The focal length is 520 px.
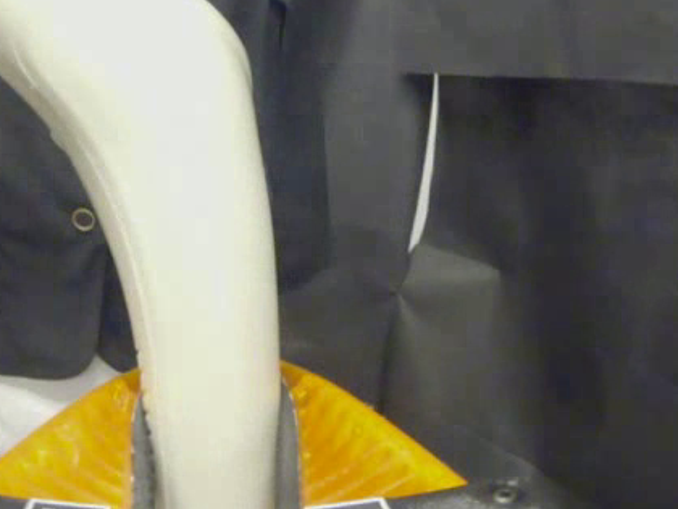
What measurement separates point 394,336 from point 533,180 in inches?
19.45

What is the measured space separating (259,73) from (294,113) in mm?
79

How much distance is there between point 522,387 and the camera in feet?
2.988

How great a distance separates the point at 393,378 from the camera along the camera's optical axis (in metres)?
1.129

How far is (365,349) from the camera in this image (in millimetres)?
1134

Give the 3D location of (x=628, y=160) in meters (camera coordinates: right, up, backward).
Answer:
(0.415, 0.122, -0.636)

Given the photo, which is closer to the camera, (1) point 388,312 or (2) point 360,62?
(2) point 360,62

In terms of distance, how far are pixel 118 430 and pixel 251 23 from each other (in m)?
0.465

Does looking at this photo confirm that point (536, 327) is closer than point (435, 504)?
No

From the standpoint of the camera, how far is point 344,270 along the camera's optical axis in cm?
108.3

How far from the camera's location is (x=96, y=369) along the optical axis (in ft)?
1.597

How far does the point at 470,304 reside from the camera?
1020 mm

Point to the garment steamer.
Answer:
(160, 218)

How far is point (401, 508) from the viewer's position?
7.9 centimetres

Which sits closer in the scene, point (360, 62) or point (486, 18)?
point (486, 18)

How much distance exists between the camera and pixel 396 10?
0.956 meters

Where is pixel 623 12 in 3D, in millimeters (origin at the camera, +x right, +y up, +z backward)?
(388, 314, -518)

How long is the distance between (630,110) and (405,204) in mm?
549
